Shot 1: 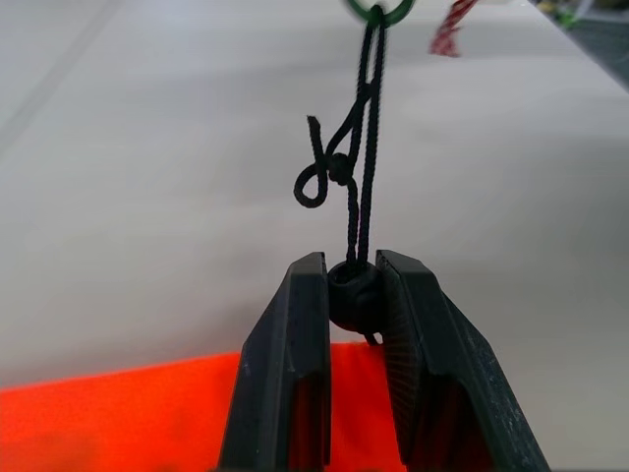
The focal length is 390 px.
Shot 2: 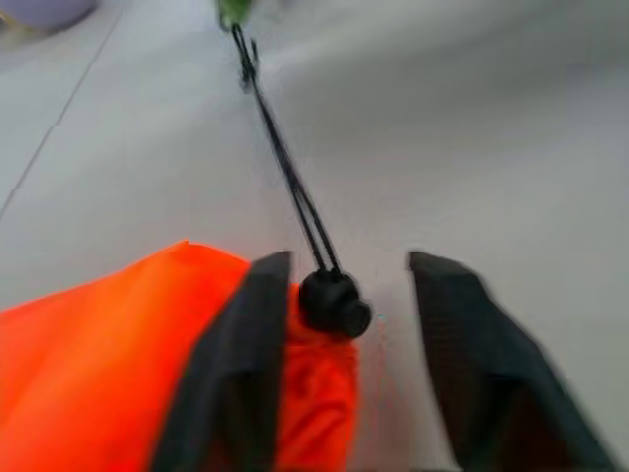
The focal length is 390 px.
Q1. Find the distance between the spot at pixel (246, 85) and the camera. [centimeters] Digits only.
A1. 23.9

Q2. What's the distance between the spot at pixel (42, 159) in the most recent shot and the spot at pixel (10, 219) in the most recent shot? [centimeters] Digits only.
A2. 6.0

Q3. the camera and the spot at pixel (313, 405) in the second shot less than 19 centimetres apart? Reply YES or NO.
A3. YES

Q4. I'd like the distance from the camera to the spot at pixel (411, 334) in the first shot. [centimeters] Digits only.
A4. 6.7

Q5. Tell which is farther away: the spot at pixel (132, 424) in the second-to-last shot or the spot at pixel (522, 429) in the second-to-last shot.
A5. spot at pixel (132, 424) in the second-to-last shot

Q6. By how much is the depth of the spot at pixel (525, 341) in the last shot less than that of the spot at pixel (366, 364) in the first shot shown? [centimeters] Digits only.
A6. 2.8

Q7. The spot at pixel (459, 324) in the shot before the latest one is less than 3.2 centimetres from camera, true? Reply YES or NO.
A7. NO

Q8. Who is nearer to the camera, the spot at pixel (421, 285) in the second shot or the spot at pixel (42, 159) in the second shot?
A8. spot at pixel (421, 285) in the second shot

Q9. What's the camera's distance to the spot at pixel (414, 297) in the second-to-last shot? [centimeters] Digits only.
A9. 7.4

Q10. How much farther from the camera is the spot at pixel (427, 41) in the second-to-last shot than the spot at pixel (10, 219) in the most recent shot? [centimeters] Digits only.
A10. 4.4

